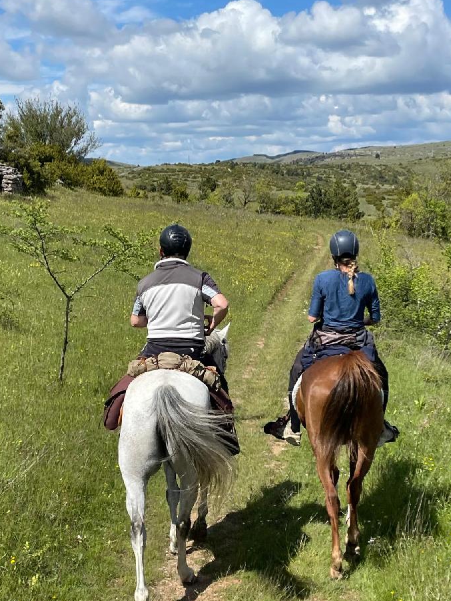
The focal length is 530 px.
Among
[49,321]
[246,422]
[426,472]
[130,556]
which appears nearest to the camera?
[130,556]

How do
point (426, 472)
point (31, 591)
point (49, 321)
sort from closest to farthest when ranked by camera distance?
point (31, 591) < point (426, 472) < point (49, 321)

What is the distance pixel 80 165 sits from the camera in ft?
168

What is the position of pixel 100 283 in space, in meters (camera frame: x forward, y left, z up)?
(16.47, 3.87, 0.50)

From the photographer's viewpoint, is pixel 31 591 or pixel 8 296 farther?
pixel 8 296

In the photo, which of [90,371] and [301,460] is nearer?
[301,460]

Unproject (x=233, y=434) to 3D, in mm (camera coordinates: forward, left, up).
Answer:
(4965, -75, -1270)

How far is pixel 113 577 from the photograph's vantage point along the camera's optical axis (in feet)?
16.2

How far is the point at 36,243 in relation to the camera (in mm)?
9152

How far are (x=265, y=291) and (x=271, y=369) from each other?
8.42 meters

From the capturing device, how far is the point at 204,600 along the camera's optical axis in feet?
15.5

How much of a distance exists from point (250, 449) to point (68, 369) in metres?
3.56

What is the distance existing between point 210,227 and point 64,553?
104 feet

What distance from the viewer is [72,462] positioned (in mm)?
6292

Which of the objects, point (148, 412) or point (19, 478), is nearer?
point (148, 412)

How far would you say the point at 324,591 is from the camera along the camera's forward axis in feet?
15.6

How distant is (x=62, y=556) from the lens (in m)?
4.91

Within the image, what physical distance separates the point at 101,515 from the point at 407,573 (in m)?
3.21

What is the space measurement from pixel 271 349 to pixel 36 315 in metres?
5.76

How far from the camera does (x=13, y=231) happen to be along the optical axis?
8397mm

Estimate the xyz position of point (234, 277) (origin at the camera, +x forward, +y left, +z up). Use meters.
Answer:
(21.65, -0.34, 0.89)

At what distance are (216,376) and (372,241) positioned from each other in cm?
3246

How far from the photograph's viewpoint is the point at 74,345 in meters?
10.7
